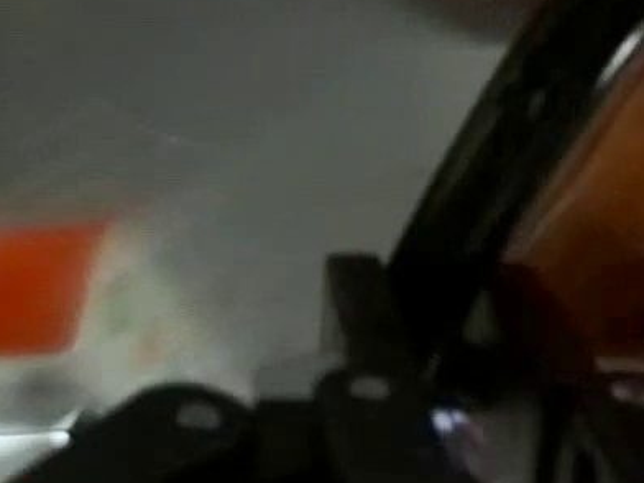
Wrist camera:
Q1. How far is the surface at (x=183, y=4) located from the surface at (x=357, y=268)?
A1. 9.4 cm.

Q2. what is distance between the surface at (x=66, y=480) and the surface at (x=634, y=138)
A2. 8.7 cm.

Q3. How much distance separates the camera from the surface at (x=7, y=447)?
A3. 38.9 cm.

